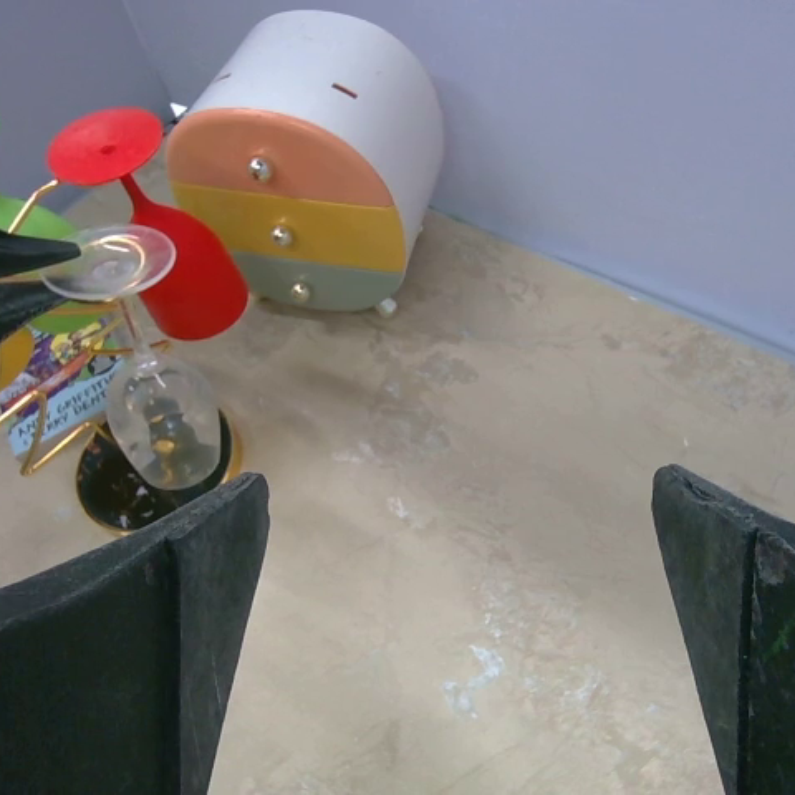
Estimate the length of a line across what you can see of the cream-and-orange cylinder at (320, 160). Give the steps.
Physical size ≈ 23.1 cm
Opposite edges: (184, 115), (430, 197)
Size in the image = √((430 − 184)² + (197 − 115)²) = 259 px
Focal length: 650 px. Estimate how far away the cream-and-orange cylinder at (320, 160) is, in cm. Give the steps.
Distance = focal length × physical size ÷ size in the image = 650 × 23.1 ÷ 259 = 58.0 cm
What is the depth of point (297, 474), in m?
0.636
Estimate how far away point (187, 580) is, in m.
0.106
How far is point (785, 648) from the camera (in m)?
0.089
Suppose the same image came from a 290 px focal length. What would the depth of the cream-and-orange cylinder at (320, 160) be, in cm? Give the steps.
Distance = focal length × physical size ÷ size in the image = 290 × 23.1 ÷ 259 = 25.9 cm
